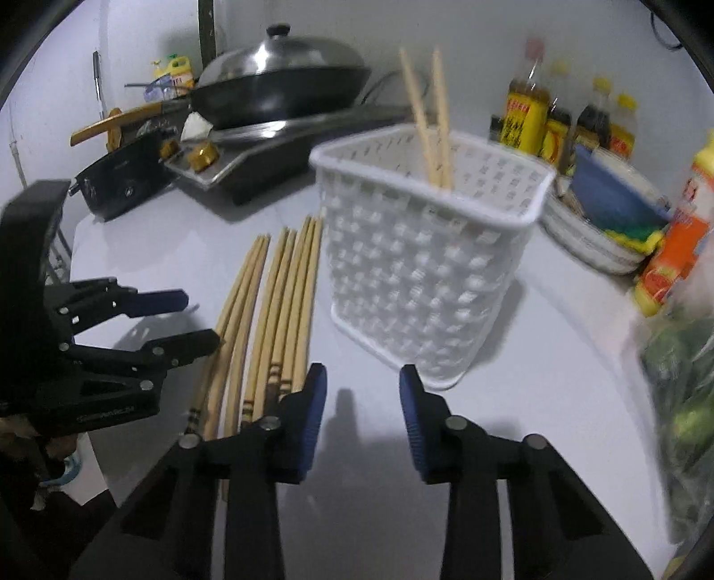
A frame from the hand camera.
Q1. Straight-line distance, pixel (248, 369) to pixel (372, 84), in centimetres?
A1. Roughly 65.5 centimetres in a straight line.

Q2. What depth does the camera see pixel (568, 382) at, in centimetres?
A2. Roughly 15.1 centimetres.

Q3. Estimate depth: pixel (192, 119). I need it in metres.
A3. 0.494 metres or so.

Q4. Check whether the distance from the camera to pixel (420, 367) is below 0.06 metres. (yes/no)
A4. no

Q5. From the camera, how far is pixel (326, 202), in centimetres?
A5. Around 11.9 centimetres.

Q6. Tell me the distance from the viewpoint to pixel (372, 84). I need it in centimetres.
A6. The camera is 50.0 centimetres from pixel (372, 84).

